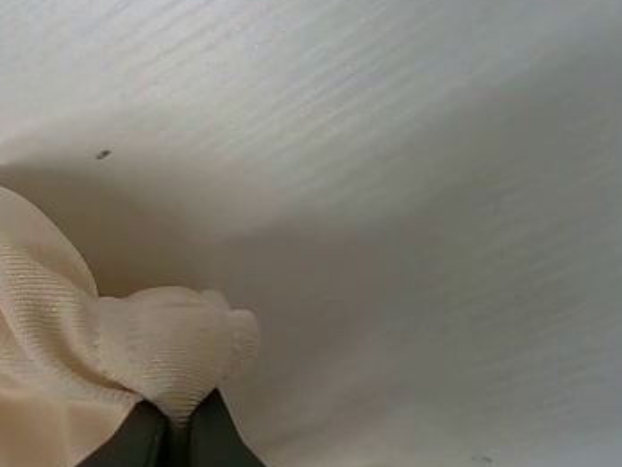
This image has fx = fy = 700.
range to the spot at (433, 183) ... 174 mm
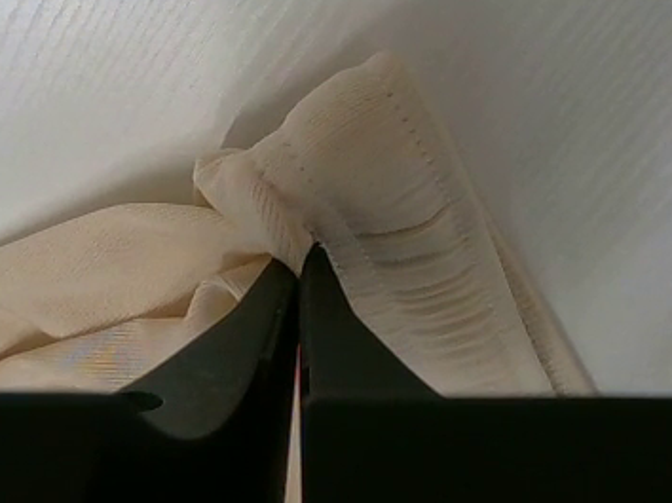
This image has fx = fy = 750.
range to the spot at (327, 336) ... 100 mm
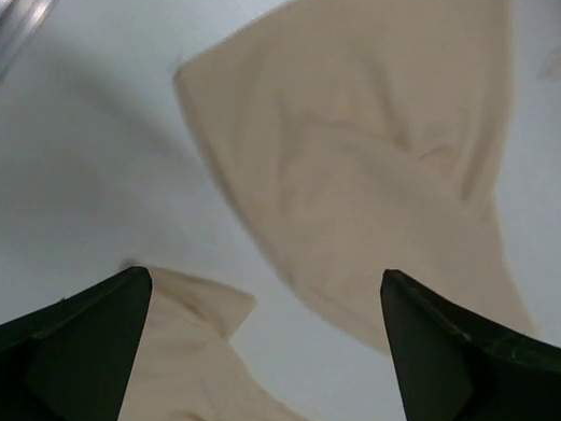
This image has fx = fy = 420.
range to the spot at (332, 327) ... 347 mm
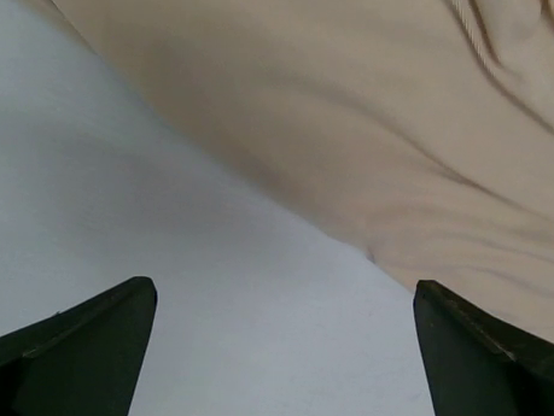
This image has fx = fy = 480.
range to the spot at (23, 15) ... 201 mm
